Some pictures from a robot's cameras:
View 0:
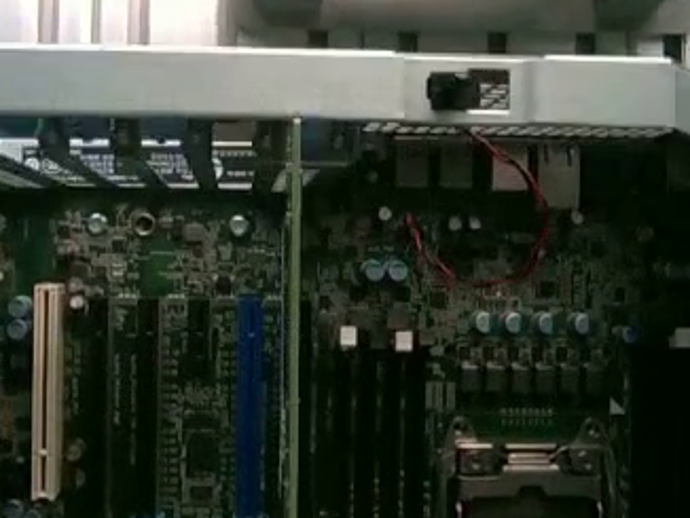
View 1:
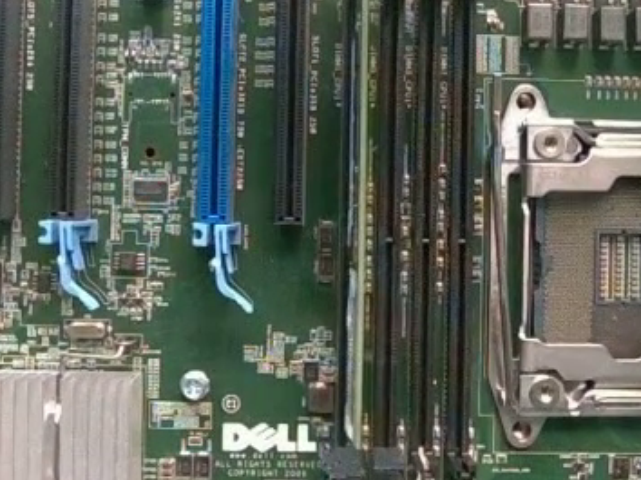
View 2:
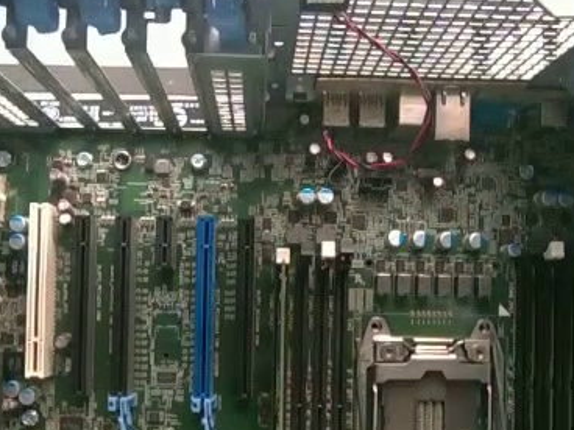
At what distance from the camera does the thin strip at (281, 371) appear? roughly 30.5 cm
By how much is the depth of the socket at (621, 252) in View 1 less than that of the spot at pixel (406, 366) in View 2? 10.0 cm
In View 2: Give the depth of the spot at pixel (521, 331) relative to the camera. roughly 31.4 cm
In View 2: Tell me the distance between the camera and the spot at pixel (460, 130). roughly 30.0 cm
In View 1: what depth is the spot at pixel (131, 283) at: roughly 20.4 cm
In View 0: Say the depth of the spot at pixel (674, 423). roughly 36.5 cm
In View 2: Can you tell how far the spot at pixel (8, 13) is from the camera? roughly 21.0 cm
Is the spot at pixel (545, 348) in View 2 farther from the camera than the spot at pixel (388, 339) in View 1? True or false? true
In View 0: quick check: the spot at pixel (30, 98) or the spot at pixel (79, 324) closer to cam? the spot at pixel (30, 98)
